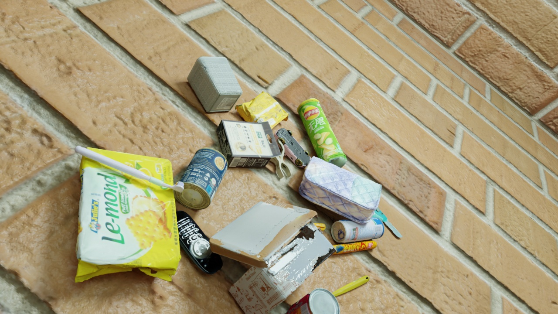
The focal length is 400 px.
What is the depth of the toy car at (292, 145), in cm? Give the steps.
Edges: (277, 130), (306, 166)
True span parallel to the image plane ≈ 12.1 cm
Apparent span = √((306 − 277)² + (166 − 130)²) = 46 px
Distance = focal length × true span / apparent span = 400 × 12.1 / 46 = 105.2 cm
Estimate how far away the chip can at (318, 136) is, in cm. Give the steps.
Edges: (306, 99), (339, 167)
True span parallel to the image plane ≈ 21.1 cm
Apparent span = √((339 − 306)² + (167 − 99)²) = 76 px
Distance = focal length × true span / apparent span = 400 × 21.1 / 76 = 111.1 cm
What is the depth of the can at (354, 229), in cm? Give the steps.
Edges: (330, 232), (384, 229)
True span parallel to the image plane ≈ 13.0 cm
Apparent span = √((384 − 330)² + (232 − 229)²) = 54 px
Distance = focal length × true span / apparent span = 400 × 13.0 / 54 = 96.3 cm
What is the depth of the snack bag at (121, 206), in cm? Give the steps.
Edges: (79, 146), (79, 282)
True span parallel to the image plane ≈ 23.3 cm
Apparent span = 282 − 146 = 136 px
Distance = focal length × true span / apparent span = 400 × 23.3 / 136 = 68.5 cm
